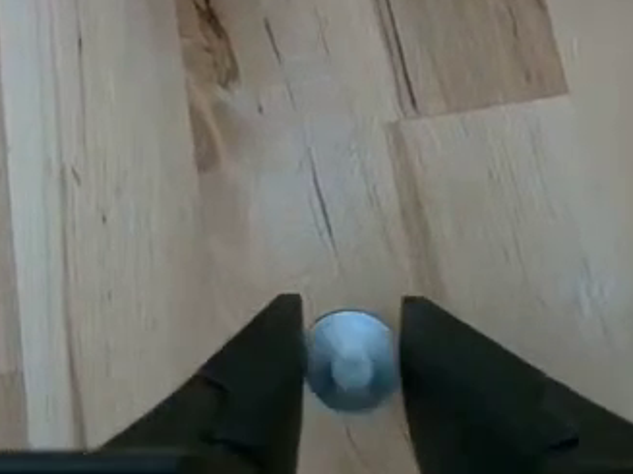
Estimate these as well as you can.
depth reading for the tiny food coloring bottle at (351, 356) (inches): 4.0
the point at (35, 418) depth (inches): 5.4
front-most of the point at (35, 4), the point at (473, 333): point at (473, 333)
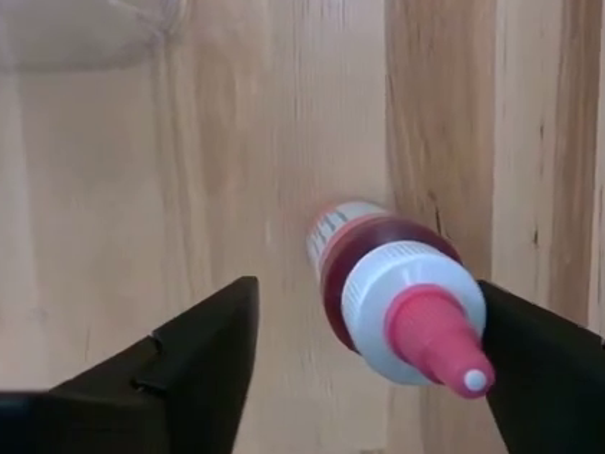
depth reading for the red bottle at (371, 276) (inches): 3.6
the point at (13, 160) depth (inches): 6.9
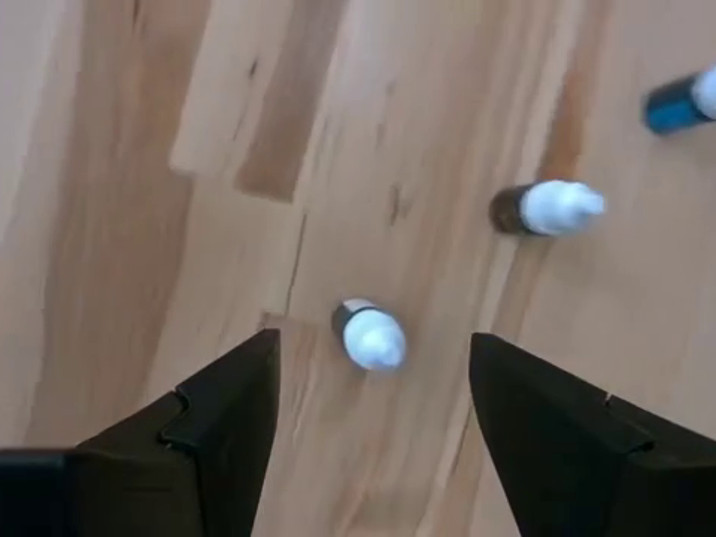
depth reading for the point at (619, 498) (inches): 2.4
the point at (163, 349) depth (inches): 6.7
